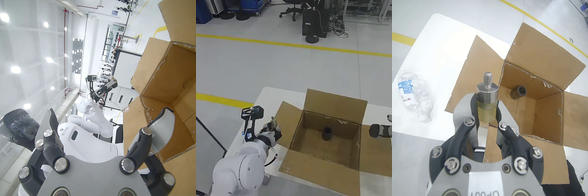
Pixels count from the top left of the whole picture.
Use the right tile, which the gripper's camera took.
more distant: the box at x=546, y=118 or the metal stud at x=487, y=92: the box
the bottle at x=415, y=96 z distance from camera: 12.4in
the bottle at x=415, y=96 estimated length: 7.6in
